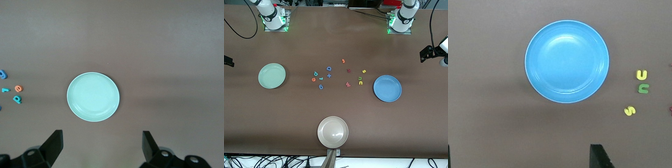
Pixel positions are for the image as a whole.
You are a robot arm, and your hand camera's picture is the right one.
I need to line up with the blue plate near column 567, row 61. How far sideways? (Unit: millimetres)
right 86 mm

